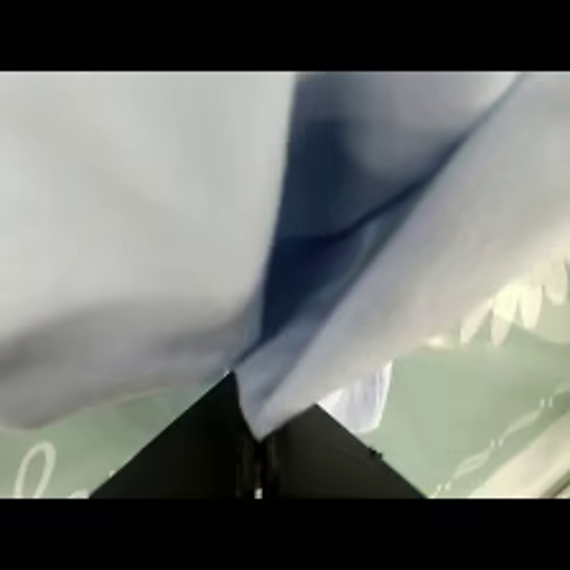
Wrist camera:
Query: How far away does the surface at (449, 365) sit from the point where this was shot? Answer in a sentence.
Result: The z-distance from the camera to the surface at (449, 365) is 24.4 cm.
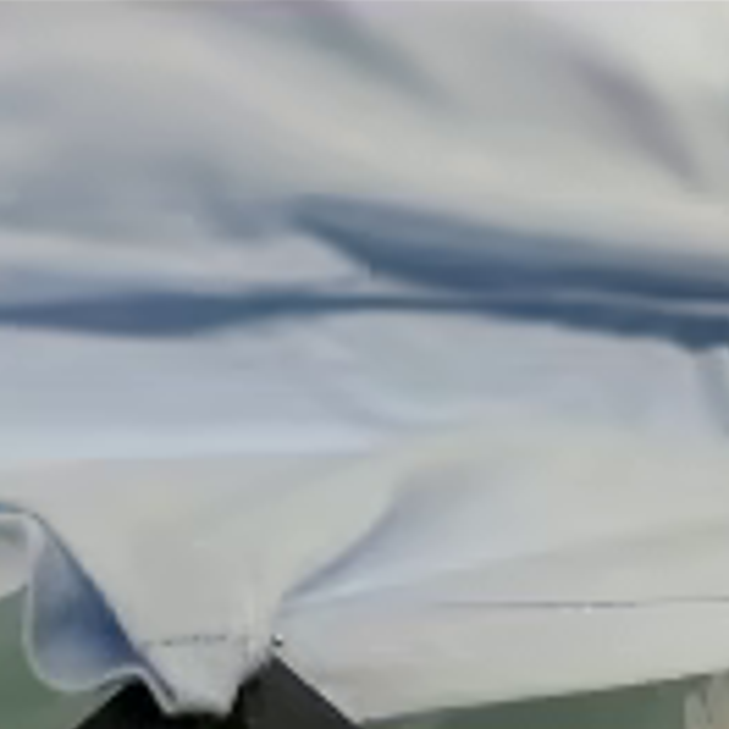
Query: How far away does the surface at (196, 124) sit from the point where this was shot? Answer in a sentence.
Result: The z-distance from the camera to the surface at (196, 124) is 33.4 cm.
